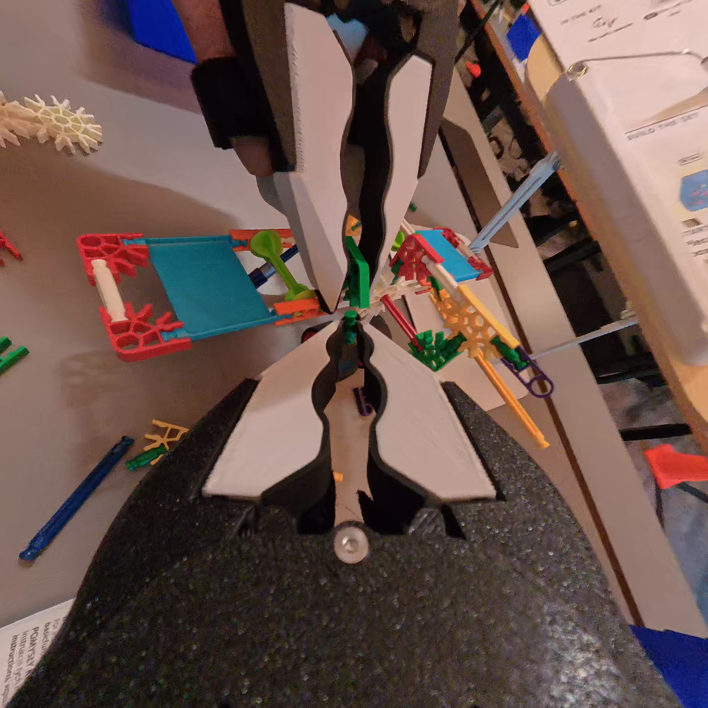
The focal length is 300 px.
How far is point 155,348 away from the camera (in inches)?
4.26

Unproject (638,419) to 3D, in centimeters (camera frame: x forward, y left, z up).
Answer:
(258.8, -247.8, -56.7)

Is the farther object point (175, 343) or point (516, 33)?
point (516, 33)

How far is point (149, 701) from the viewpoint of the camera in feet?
0.119

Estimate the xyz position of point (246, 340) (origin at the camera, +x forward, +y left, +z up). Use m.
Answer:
(0.206, 0.074, 0.010)

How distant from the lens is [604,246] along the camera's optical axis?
0.662 feet

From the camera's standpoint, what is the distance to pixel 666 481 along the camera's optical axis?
7.475 feet

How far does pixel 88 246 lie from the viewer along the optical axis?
125mm

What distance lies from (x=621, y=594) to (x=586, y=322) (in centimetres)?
112.8

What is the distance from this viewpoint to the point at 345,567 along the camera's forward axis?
0.162 feet

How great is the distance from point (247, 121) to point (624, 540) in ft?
1.819

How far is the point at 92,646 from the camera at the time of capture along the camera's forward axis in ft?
0.132

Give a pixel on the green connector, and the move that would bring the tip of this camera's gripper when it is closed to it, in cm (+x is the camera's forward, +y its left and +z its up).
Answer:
[356,276], offset (-0.6, -0.1, 2.3)

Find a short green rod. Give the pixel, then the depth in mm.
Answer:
(349,329), 144 mm

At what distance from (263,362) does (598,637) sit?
19.4 centimetres

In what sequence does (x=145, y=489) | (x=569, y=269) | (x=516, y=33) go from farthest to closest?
(x=516, y=33) > (x=569, y=269) > (x=145, y=489)

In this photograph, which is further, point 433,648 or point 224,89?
point 224,89

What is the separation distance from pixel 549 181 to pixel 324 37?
77.49 inches

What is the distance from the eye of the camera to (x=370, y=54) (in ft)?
0.399
